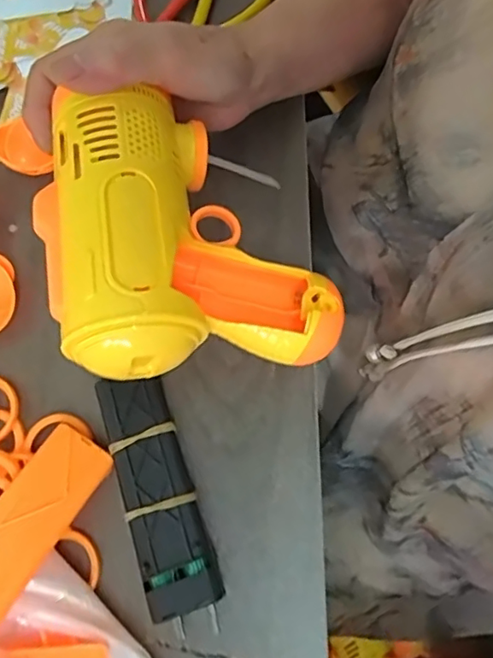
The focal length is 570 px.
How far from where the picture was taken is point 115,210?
0.740 ft

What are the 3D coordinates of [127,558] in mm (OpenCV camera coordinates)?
(-59, 111, 297)

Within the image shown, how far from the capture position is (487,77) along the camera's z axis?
0.202 metres

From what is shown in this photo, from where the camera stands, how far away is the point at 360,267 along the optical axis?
0.995ft

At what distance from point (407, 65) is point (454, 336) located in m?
0.122

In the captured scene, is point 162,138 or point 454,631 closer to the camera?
point 162,138

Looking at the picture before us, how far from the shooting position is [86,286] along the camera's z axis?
21.7cm

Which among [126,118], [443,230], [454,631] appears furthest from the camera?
[454,631]

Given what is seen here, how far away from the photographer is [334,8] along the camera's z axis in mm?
294

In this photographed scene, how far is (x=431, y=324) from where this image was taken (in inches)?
8.89

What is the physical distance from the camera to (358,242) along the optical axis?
292mm

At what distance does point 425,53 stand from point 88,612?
284mm

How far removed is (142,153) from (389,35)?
0.180 meters

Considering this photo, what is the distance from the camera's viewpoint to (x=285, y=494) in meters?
0.294

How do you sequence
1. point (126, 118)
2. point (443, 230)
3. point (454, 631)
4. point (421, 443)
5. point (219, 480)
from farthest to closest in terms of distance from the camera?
point (454, 631) > point (219, 480) > point (421, 443) > point (126, 118) > point (443, 230)

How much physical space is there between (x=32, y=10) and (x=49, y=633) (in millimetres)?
348

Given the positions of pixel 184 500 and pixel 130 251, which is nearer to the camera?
pixel 130 251

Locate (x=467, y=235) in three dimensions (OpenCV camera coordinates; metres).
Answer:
(0.080, -0.034, 0.205)

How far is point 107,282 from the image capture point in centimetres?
21.5

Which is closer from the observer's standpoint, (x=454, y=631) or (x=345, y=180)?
(x=345, y=180)

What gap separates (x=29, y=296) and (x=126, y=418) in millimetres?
99

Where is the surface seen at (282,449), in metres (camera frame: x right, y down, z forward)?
(0.018, 0.059, 0.299)

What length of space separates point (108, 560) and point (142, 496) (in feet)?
0.152
